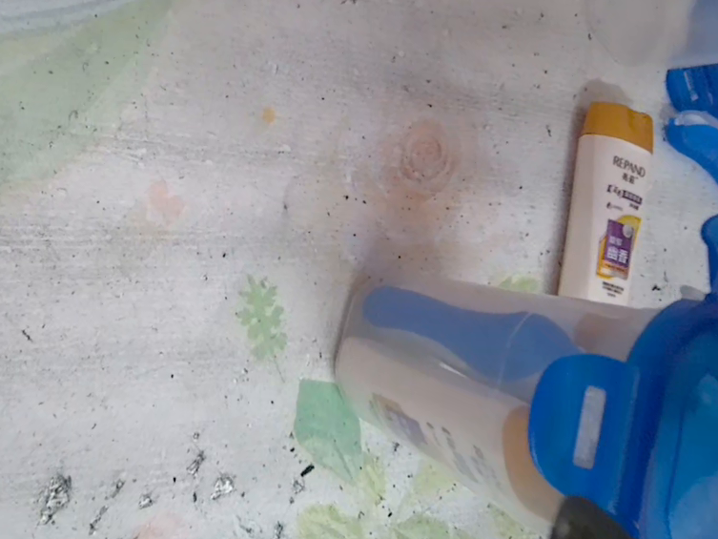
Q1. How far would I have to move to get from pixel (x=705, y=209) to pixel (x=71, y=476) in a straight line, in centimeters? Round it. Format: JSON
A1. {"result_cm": 41}

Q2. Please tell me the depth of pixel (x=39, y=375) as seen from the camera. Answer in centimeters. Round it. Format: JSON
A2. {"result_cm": 23}

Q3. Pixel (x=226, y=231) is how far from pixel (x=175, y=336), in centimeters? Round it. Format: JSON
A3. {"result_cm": 5}

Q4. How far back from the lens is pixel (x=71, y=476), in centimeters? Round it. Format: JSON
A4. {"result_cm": 24}

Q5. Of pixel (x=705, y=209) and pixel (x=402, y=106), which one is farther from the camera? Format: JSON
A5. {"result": "pixel (x=705, y=209)"}

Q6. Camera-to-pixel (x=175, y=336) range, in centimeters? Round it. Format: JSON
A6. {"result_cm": 26}

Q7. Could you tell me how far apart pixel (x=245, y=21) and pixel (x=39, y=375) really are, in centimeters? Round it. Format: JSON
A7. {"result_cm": 16}

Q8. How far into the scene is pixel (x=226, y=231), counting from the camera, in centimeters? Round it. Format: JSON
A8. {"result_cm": 27}

